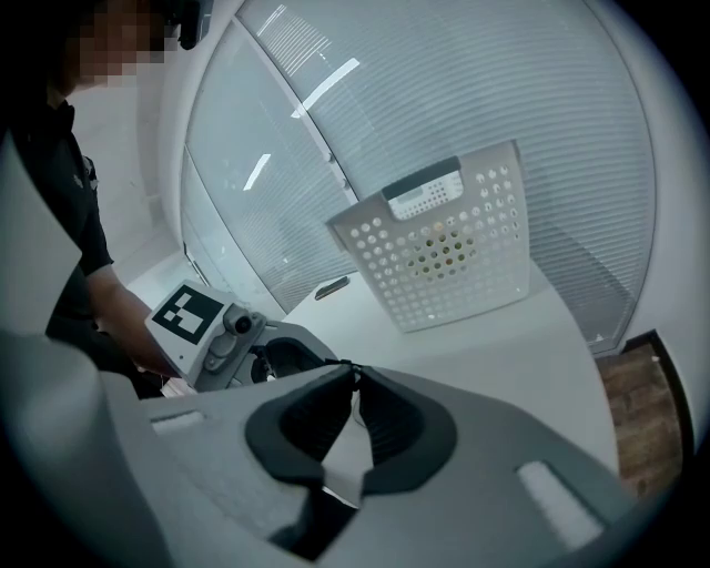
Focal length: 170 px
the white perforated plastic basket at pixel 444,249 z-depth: 18cm.
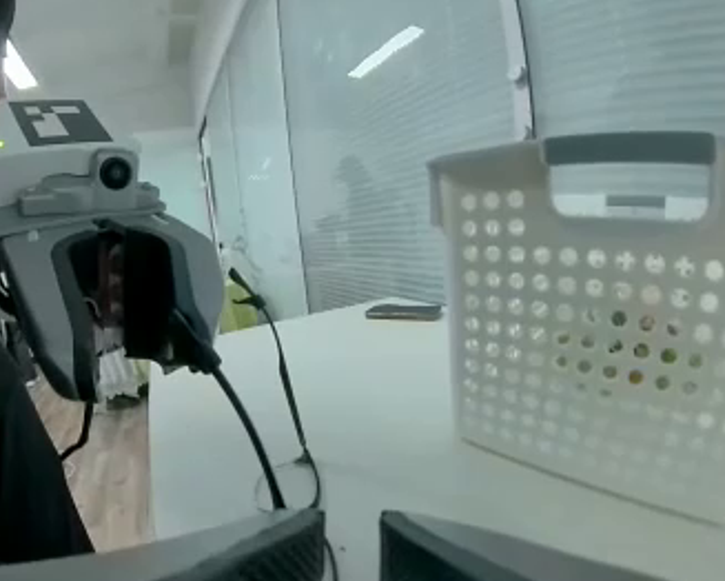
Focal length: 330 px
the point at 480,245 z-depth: 21cm.
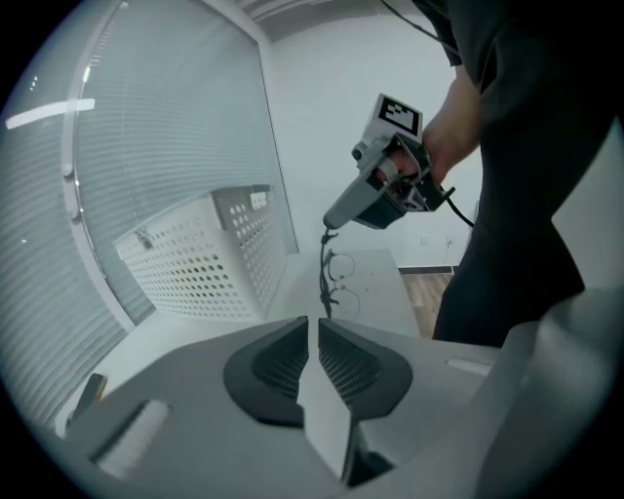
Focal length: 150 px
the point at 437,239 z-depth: 116cm.
